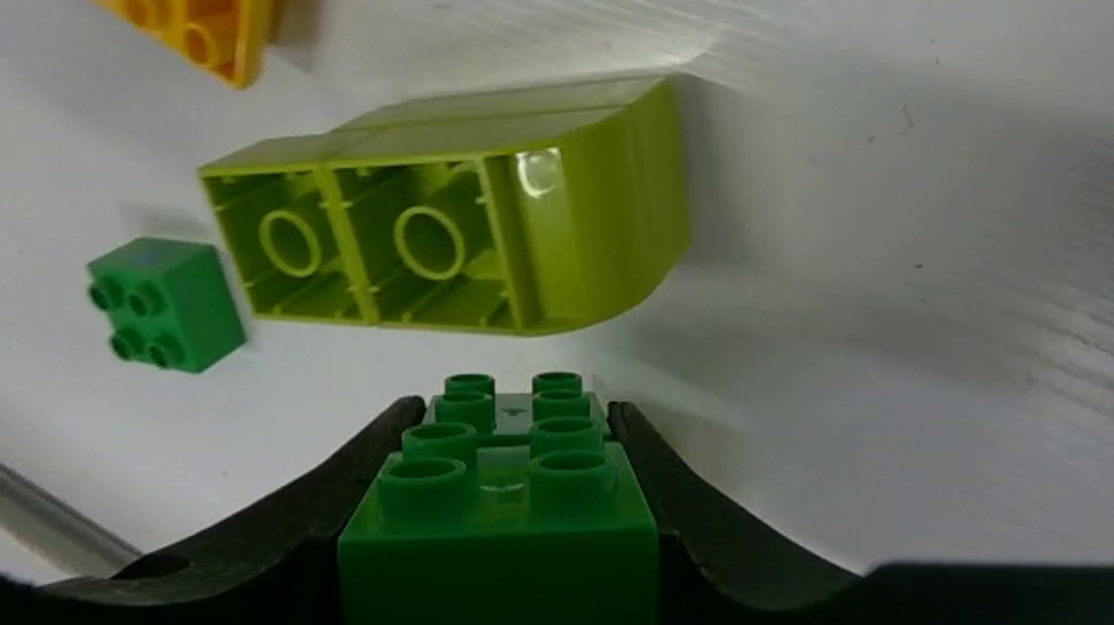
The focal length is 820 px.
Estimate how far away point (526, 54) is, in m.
0.15
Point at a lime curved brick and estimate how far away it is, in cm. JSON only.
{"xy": [514, 212], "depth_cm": 12.5}
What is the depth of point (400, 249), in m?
0.14
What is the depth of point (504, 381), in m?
0.20
